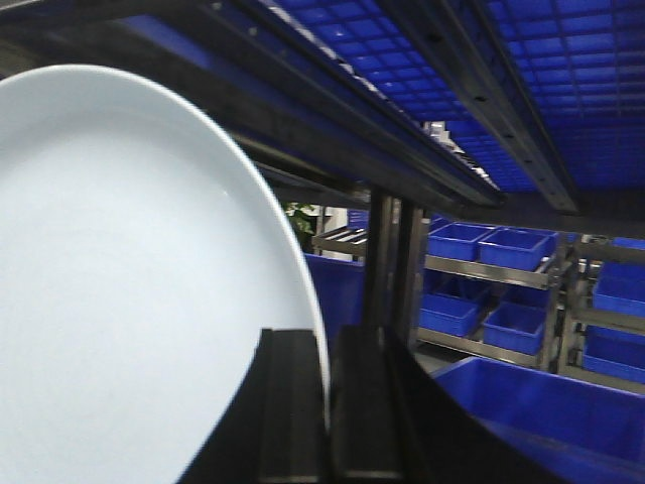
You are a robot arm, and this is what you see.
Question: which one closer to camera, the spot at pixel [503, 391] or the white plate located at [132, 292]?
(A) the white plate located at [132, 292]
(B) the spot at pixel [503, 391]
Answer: A

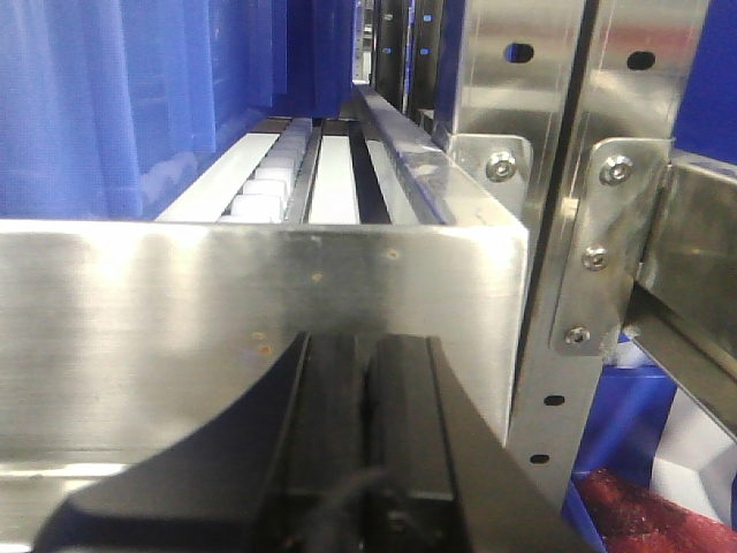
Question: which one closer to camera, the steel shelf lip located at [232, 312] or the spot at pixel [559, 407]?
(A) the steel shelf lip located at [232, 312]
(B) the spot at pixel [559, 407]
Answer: A

